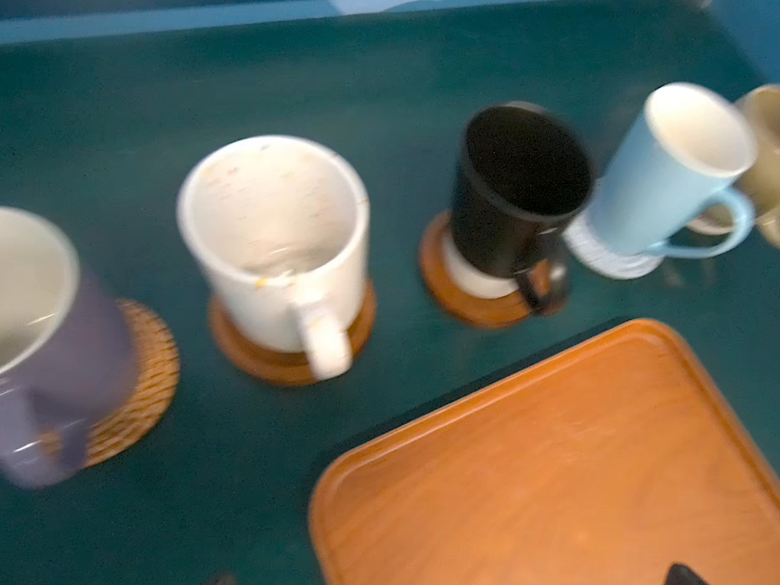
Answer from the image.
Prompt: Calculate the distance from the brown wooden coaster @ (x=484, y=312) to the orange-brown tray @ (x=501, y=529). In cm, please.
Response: Somewhere around 14.0 centimeters.

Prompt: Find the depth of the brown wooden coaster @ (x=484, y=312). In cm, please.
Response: The camera is 31.9 centimeters from the brown wooden coaster @ (x=484, y=312).

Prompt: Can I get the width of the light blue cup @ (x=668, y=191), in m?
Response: 0.104 meters or so.

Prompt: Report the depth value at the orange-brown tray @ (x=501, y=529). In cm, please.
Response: 26.9 centimeters.

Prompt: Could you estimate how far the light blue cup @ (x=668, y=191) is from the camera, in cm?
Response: Approximately 30.3 centimeters.

